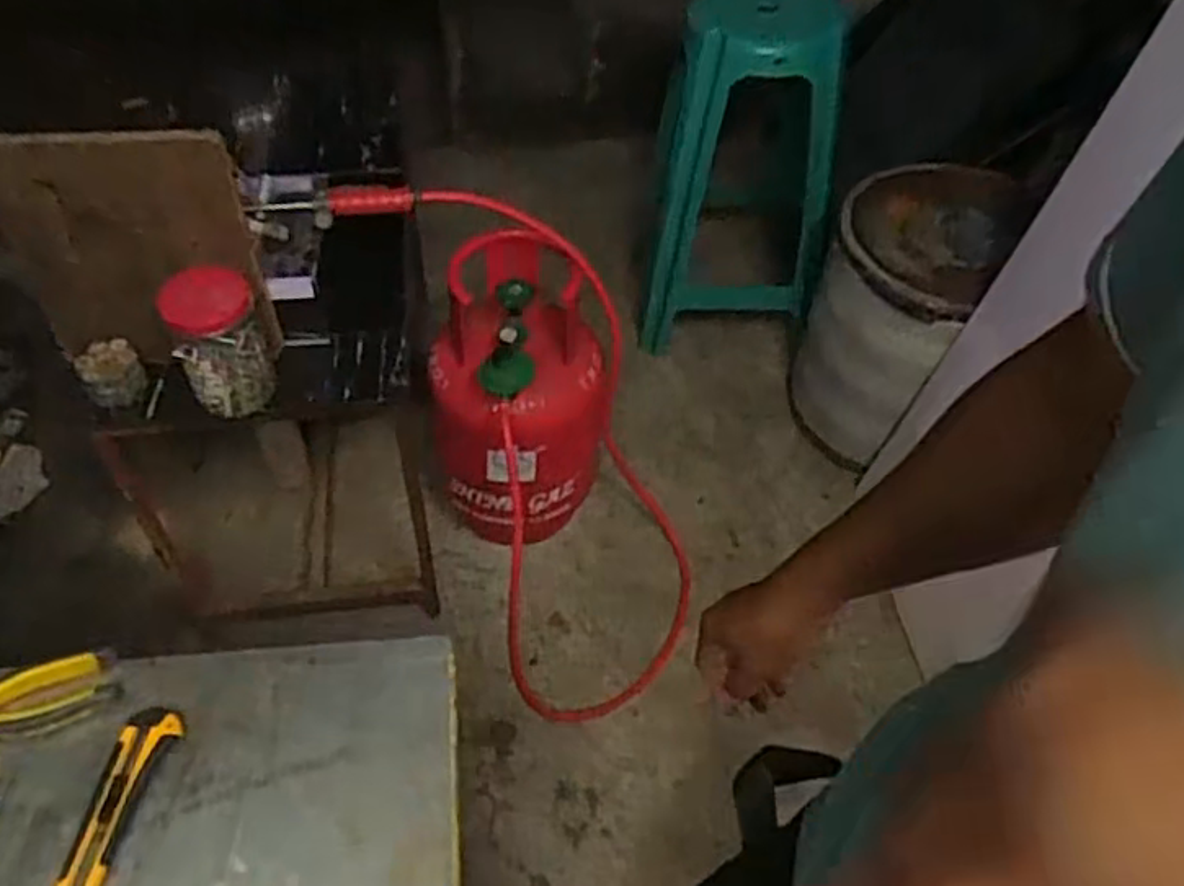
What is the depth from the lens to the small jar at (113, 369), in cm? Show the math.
Opposite edges: (93, 341), (132, 408)
Physical size across the line of sight ≈ 9.9 cm
Size in pixels = √((132 − 93)² + (408 − 341)²) = 78 px
Focal length ≈ 920 px
Distance from the camera = focal length × physical size / size in pixels = 920 × 9.9 / 78 = 116.8 cm
